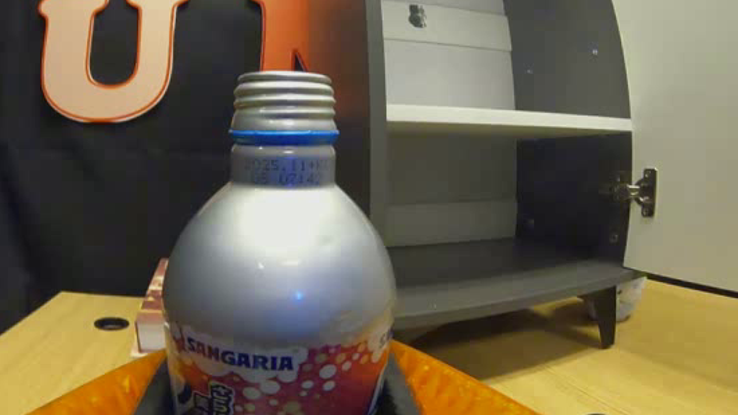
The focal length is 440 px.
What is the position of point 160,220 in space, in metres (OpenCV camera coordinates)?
(-0.383, 0.036, 0.731)

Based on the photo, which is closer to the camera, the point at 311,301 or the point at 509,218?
the point at 311,301

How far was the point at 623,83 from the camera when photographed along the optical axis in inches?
18.96

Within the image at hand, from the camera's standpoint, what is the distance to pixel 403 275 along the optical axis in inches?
20.54

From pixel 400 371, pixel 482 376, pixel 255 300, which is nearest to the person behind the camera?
pixel 255 300

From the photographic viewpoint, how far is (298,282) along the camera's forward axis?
3.64 inches

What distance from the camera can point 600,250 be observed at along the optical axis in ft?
1.839

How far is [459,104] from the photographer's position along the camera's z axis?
0.702 m

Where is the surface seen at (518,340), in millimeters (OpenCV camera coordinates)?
(236, 232, 605)

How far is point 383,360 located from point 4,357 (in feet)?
1.834

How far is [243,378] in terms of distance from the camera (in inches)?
3.61

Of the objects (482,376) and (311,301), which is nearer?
(311,301)

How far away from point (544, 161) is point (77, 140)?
83.5 cm

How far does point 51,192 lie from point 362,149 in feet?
2.168

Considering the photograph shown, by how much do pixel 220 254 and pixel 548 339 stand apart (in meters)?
0.640

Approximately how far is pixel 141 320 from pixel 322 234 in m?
0.366

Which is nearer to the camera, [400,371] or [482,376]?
[400,371]

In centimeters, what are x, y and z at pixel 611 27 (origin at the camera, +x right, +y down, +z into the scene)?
(35.1, -25.6, 47.7)

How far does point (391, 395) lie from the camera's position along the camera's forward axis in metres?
0.119

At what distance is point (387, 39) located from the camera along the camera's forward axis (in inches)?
25.49

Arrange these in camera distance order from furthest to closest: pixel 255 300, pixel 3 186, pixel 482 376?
pixel 3 186
pixel 482 376
pixel 255 300

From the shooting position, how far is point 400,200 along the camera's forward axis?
0.683 metres

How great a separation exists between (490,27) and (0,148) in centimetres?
99.5
